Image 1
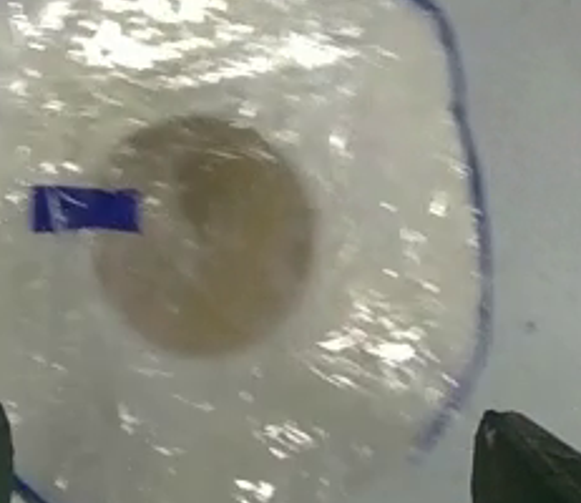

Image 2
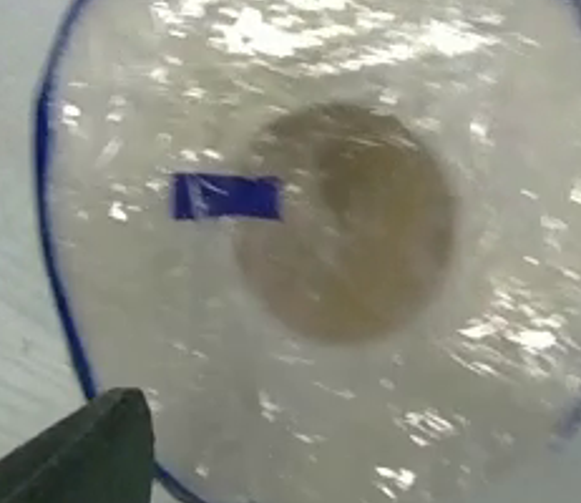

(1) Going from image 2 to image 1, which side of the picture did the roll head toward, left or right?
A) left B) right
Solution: A)
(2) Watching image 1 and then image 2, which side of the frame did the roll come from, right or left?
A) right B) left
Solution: B)
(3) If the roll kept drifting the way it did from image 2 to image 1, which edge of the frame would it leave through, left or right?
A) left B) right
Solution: A)
